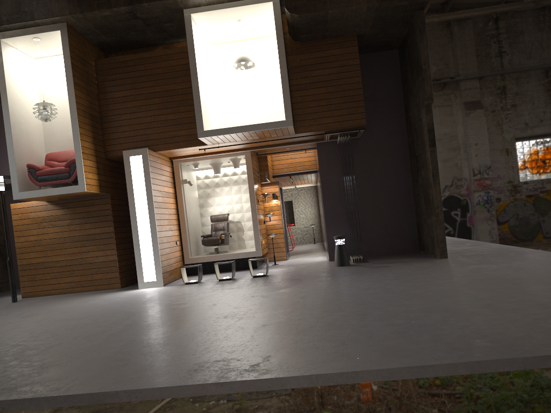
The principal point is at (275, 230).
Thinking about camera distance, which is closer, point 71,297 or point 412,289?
point 412,289

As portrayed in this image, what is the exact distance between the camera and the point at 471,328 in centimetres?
432

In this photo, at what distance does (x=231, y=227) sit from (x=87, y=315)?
662 centimetres

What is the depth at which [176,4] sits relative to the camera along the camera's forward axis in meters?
9.65

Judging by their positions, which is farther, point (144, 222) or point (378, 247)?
point (378, 247)

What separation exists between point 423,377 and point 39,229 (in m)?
10.3

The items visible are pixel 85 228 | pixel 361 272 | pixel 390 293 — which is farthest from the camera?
pixel 85 228

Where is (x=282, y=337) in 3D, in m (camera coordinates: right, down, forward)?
(0.07, 1.07, 4.74)

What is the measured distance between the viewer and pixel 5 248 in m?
13.9

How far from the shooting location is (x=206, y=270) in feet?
40.8

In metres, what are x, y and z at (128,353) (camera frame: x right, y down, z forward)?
(-1.48, 1.24, 4.80)

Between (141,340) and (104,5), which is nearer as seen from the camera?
(141,340)

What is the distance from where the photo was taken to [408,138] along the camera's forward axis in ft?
38.8

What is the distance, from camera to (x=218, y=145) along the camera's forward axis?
1094cm

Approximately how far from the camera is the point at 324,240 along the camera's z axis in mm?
17344

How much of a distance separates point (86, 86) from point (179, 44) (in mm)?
2519

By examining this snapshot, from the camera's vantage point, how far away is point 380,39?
11019 mm

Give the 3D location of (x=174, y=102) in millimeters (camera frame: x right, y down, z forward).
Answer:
(-2310, -2918, 10914)

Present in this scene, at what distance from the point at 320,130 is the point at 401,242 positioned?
3568 millimetres

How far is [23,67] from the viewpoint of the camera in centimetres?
1075

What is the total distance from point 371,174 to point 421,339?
826 centimetres

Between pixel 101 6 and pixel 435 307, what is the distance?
8600mm

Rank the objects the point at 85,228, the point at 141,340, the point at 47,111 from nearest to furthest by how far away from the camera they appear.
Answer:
the point at 141,340 → the point at 47,111 → the point at 85,228
